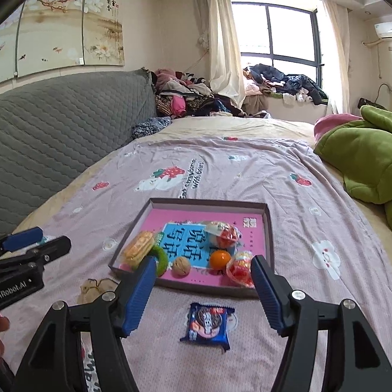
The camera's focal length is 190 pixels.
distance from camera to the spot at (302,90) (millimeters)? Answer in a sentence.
The spot at (302,90) has a depth from the camera of 2070 mm.
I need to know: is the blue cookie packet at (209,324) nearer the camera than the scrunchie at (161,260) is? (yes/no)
yes
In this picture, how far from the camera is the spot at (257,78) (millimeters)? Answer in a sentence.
The spot at (257,78) sits 2259 mm from the camera.
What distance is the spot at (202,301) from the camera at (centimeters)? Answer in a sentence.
From the lens, the spot at (202,301) is about 26.5 cm away.
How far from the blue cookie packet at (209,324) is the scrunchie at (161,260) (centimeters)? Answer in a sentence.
Taking depth into account, the scrunchie at (161,260) and the blue cookie packet at (209,324) are 15.5 cm apart.
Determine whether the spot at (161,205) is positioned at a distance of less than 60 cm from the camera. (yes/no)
yes
